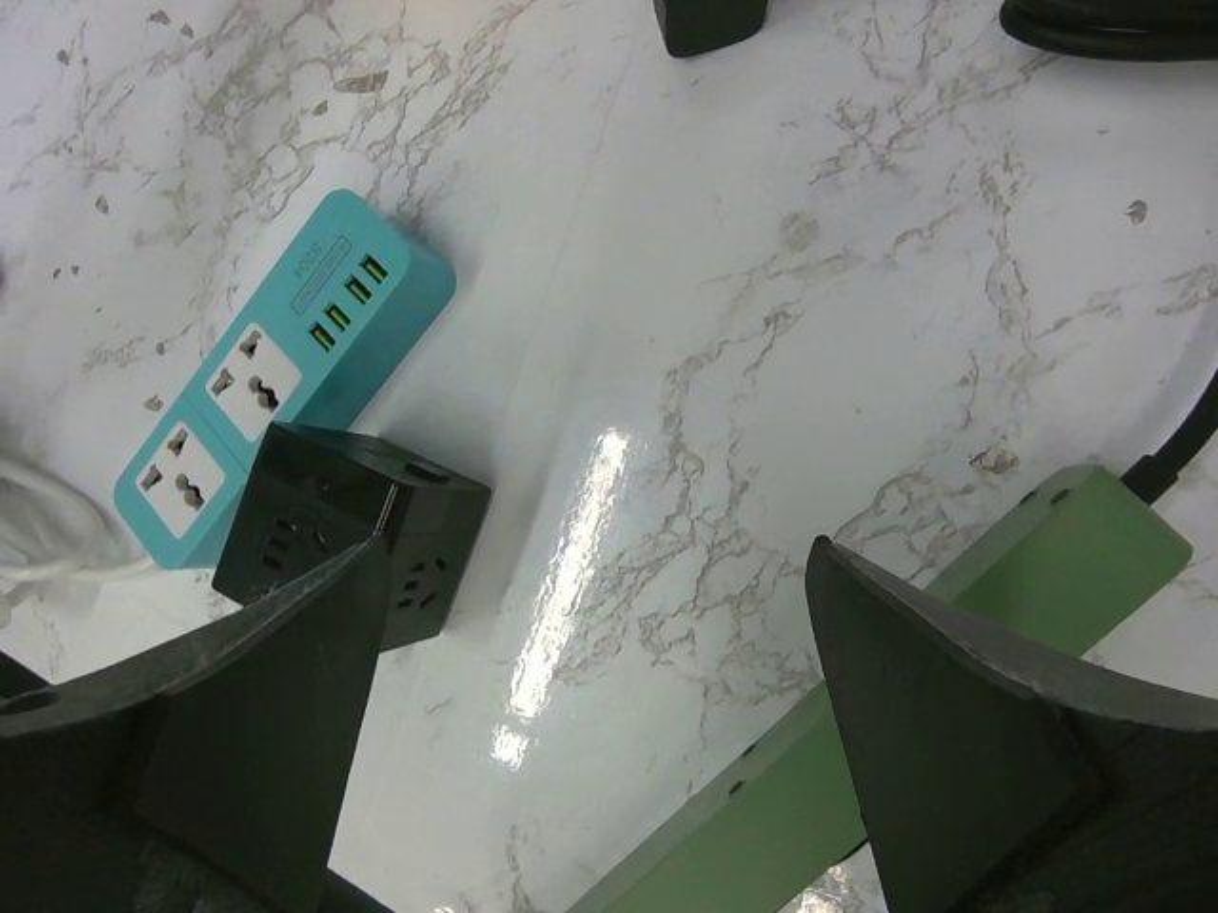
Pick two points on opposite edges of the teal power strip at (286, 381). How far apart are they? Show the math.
Actual size ≈ 15.8 cm
Edge pixels: (152, 557), (399, 233)
Size in pixels = sqrt((399 - 152)^2 + (557 - 233)^2) = 407 px
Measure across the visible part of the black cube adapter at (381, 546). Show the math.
Actual size ≈ 7.7 cm
Edge pixels: (242, 497), (461, 574)
Size in pixels = sqrt((461 - 242)^2 + (574 - 497)^2) = 232 px
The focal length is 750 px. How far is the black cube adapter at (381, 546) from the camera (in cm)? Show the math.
Depth = focal length * actual size / size in pixels = 750 * 7.7 / 232 = 24.9 cm
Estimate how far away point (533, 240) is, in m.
0.277
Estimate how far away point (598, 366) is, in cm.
26.6
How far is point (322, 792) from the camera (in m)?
0.115
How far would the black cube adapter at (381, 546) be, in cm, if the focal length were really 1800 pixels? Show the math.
Depth = focal length * actual size / size in pixels = 1800 * 7.7 / 232 = 59.7 cm
